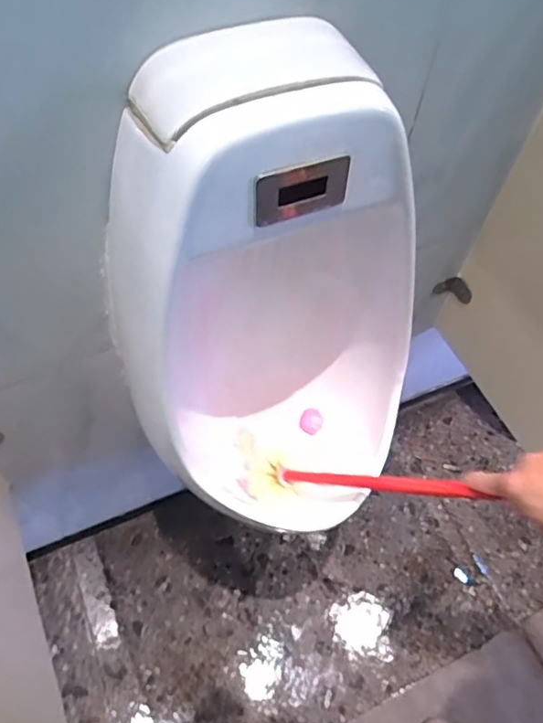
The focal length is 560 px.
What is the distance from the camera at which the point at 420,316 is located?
3.414 feet

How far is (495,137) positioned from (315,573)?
880mm

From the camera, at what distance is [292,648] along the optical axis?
1.101 metres

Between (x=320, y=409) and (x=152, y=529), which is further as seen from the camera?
(x=152, y=529)

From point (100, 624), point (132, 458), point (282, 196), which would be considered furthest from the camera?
point (100, 624)

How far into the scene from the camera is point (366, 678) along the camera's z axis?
1.073 m

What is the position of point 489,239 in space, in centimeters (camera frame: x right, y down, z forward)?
(31.5, -17.6, 79.8)

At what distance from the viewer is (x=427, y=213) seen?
73.3 centimetres

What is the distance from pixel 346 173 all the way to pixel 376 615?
0.961 m

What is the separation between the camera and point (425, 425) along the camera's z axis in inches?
51.84

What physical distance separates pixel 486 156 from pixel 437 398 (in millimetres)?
740

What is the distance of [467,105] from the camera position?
2.130 ft

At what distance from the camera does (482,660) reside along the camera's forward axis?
3.541ft

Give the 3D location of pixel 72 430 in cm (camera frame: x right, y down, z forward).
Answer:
(-29.4, 10.2, 84.0)

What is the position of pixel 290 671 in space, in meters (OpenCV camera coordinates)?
(0.036, 0.587, 1.079)

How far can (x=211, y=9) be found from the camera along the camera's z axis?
560mm

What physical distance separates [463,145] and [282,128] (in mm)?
407

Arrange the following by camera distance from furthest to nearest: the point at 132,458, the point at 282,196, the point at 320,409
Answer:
the point at 132,458 > the point at 320,409 > the point at 282,196

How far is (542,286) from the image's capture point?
0.798 meters

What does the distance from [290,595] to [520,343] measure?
675 mm

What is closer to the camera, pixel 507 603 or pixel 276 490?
pixel 276 490

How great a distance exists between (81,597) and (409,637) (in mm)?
650
